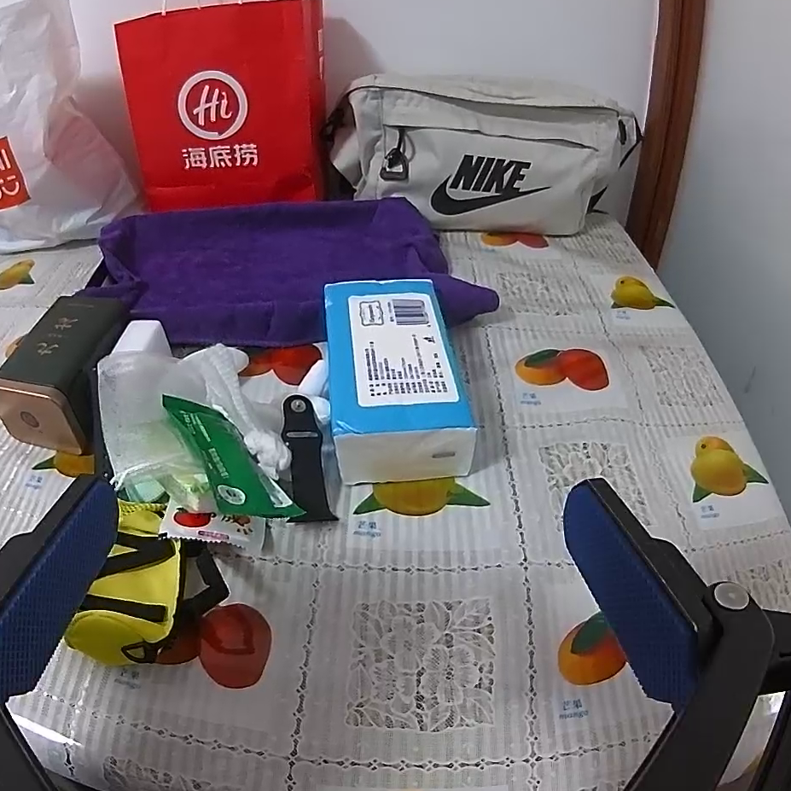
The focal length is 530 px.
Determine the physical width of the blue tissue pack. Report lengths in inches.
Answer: about 3.4 inches
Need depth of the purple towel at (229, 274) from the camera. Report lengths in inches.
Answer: about 21.5 inches
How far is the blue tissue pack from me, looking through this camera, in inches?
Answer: about 13.2 inches
